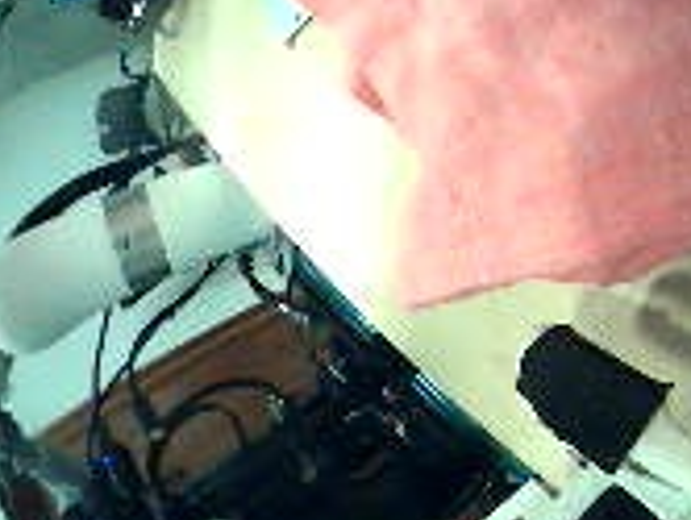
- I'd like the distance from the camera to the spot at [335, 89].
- ~130 millimeters
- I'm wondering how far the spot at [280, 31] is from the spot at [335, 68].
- ~55 millimeters
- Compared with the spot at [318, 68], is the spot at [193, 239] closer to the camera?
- no
